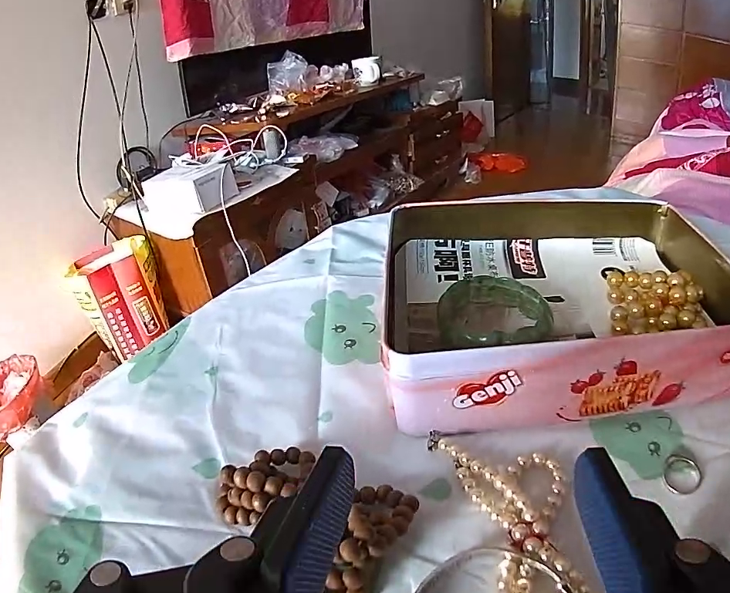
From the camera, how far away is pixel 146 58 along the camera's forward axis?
1184mm

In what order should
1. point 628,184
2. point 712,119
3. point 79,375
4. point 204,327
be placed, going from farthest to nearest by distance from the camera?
point 79,375 > point 712,119 > point 628,184 > point 204,327

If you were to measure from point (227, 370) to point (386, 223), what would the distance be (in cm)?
17.8

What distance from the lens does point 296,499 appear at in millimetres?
92

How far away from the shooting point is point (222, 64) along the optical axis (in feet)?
4.26

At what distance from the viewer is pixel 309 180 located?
4.428ft

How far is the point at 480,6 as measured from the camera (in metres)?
2.62

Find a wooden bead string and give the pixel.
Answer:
(261,486)

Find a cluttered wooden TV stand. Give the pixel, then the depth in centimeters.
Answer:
[303,166], 127.7 centimeters

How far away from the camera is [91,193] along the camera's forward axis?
1.20 meters

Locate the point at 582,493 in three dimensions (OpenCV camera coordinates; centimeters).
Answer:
(4.9, 4.6, 9.4)

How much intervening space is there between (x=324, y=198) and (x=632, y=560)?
150.5 centimetres

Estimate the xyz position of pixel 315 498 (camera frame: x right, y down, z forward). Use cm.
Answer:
(-1.2, 4.1, 9.2)

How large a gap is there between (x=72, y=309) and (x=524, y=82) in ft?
11.29

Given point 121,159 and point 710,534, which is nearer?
point 710,534

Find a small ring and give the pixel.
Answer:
(681,472)

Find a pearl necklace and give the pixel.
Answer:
(527, 536)

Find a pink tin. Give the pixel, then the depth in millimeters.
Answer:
(581, 389), 185 millimeters

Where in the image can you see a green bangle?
(494,308)

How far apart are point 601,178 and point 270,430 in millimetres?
2371

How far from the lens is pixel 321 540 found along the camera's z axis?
3.42 inches

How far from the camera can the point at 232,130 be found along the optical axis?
1.25 meters

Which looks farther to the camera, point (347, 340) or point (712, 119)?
point (712, 119)
